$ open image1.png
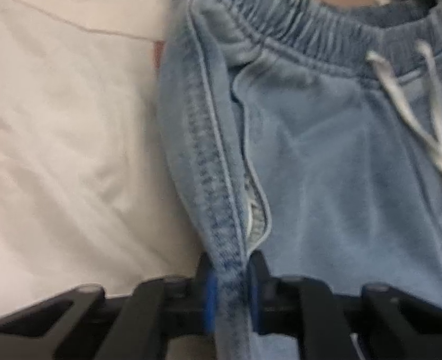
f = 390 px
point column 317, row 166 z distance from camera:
228 millimetres.
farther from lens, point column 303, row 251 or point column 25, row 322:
Point column 303, row 251.
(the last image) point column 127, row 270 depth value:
170 millimetres.
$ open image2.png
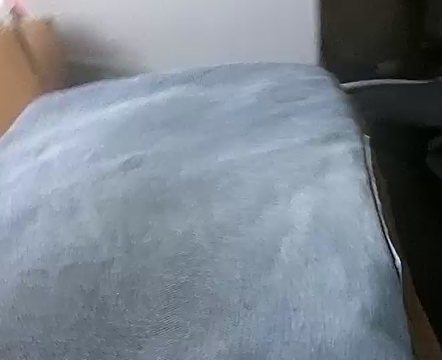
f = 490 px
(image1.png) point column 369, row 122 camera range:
251 millimetres.
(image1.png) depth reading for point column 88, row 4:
174 millimetres.
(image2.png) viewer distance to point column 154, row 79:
335 millimetres.
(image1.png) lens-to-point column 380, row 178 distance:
254 millimetres.
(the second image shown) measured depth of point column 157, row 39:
388 millimetres.
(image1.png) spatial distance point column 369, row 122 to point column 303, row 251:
103 millimetres.
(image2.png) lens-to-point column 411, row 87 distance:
393 millimetres.
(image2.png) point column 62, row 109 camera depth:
326 millimetres.
